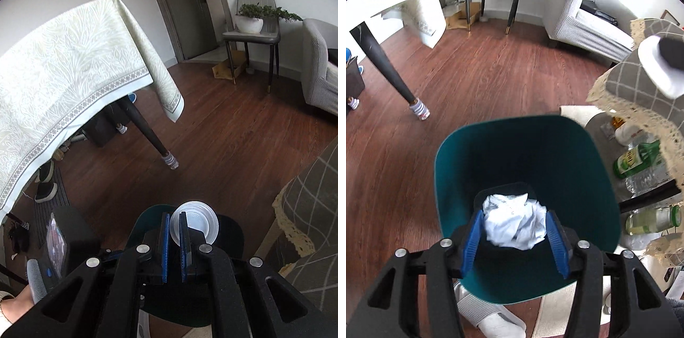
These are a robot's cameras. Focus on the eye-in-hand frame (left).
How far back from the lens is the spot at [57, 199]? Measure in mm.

895 mm

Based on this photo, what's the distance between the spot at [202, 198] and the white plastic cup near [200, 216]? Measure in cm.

52.5 cm

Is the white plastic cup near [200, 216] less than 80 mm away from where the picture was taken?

No

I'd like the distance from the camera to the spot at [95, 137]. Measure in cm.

100.3 cm

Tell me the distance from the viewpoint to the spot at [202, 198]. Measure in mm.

634 mm

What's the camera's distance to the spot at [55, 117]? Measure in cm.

29.0 cm

